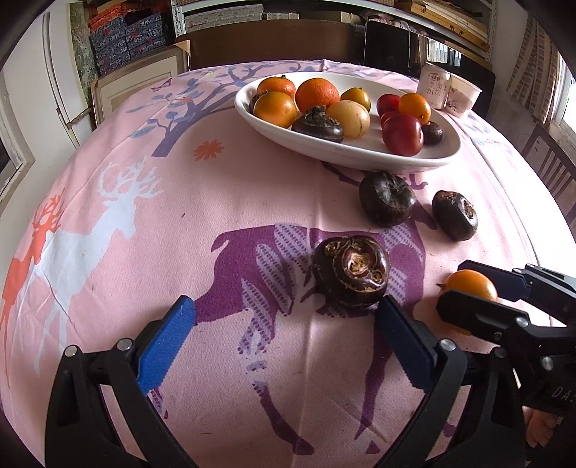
checking depth order, point (249, 48) or the dark fruit at (351, 275) nearer the camera? Answer: dark fruit at (351, 275)
Identify whichever of point (373, 301) and point (192, 274) lies farther from the camera. Answer: point (192, 274)
Looking at this photo, is point (376, 350) or point (242, 269) farther from where the picture was taken? Answer: point (242, 269)
Where along the depth axis is point (328, 303), counting from the camera? Measure in m. Answer: 0.114
How far away from the viewer does point (178, 210) sit? Measure in m. Answer: 0.154
